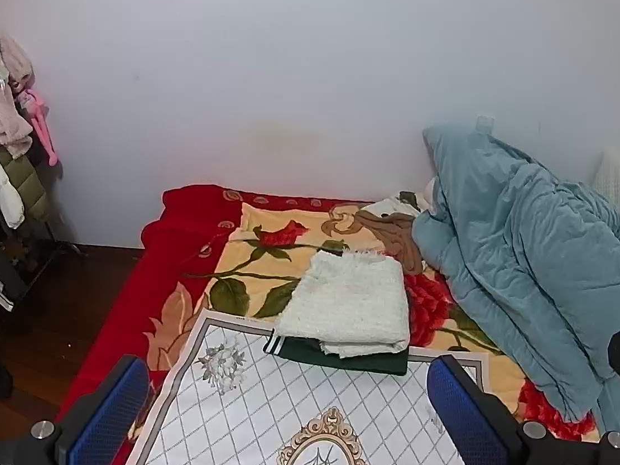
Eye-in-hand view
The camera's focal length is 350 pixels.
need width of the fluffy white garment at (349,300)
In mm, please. About 277 mm
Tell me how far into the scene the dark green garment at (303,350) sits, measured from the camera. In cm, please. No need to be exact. About 84 cm
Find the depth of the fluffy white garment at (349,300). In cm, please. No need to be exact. About 77 cm
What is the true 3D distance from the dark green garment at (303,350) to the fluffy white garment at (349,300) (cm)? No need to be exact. About 18 cm
